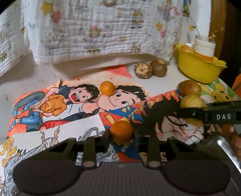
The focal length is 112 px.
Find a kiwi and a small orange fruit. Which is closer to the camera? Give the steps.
Kiwi: pixel (159, 68), depth ≈ 31.5 cm
Small orange fruit: pixel (121, 133), depth ≈ 13.5 cm
Comparison: 13.5 < 31.5
Closer: small orange fruit
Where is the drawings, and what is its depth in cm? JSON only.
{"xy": [60, 105], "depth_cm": 22.7}
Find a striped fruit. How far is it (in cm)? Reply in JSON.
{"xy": [142, 70], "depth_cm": 30.0}
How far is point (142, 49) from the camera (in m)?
0.299
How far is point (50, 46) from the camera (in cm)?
16.2
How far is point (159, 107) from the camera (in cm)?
22.8
